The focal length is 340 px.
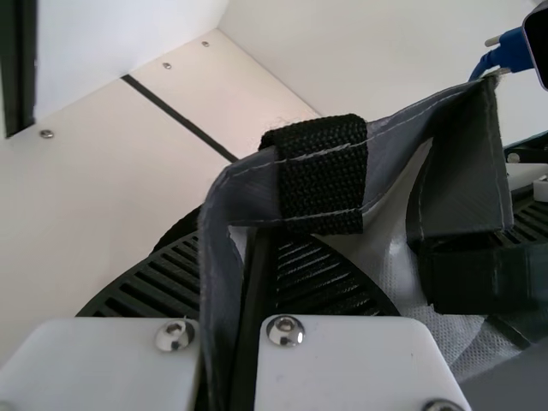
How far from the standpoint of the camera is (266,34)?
70.7cm

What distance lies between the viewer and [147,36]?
49.7 centimetres

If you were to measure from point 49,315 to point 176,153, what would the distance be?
263 mm

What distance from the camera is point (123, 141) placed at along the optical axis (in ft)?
1.50

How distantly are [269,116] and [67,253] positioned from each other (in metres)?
0.44

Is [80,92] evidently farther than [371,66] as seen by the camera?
No

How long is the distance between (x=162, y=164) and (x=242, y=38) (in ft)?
1.35

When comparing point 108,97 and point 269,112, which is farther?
point 269,112

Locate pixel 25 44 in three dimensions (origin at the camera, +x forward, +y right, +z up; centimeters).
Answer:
(31.5, -23.7, 14.8)

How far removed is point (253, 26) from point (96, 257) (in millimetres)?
571

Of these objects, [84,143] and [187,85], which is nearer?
[84,143]

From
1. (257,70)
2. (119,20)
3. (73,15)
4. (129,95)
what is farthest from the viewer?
(257,70)

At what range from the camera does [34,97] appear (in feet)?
1.23

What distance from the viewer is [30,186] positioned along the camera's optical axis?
36.6 centimetres

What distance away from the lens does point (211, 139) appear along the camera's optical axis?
547 mm

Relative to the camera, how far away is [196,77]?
605mm

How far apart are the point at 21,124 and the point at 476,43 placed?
711mm

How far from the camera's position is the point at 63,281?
338 millimetres

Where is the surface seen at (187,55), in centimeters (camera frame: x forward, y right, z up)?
(62.4, -16.2, 27.2)

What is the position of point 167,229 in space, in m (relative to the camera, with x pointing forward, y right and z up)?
(0.427, -0.136, -0.037)

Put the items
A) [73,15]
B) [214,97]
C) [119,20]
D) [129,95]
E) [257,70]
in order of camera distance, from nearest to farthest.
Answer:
[73,15] → [119,20] → [129,95] → [214,97] → [257,70]

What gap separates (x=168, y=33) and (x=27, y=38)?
0.894 feet

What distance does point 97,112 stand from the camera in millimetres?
457
